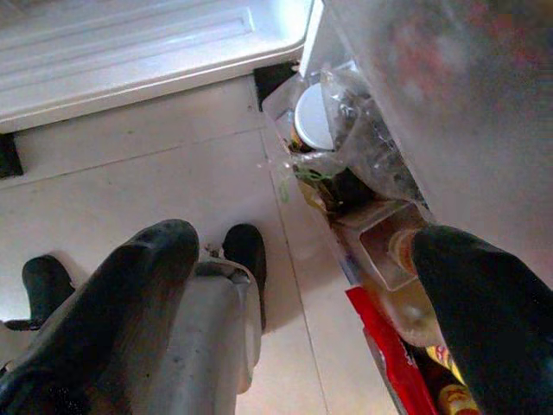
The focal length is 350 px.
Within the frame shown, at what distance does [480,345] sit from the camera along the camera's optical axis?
7.2cm

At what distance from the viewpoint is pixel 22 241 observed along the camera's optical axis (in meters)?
0.607

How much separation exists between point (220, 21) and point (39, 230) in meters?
0.466

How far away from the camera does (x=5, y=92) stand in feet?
1.711

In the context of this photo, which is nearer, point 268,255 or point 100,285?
point 100,285

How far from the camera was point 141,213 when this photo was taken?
61.1 centimetres

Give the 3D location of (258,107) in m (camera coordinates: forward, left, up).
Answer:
(0.608, 0.032, 0.166)

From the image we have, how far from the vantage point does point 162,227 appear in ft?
0.300

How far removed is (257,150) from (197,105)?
127mm

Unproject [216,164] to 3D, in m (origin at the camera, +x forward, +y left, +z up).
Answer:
(0.613, 0.107, 0.067)

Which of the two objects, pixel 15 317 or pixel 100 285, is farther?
pixel 15 317

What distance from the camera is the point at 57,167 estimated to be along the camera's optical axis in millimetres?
601

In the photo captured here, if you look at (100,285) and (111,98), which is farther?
(111,98)

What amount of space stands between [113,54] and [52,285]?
398 millimetres

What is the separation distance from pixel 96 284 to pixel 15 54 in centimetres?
58.3

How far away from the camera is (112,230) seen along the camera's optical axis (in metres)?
0.610

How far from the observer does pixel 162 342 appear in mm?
78

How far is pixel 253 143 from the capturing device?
61.6cm

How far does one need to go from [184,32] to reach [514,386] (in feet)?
1.847

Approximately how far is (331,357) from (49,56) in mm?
662

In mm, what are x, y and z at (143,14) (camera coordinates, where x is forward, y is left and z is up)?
(485, 186, 263)
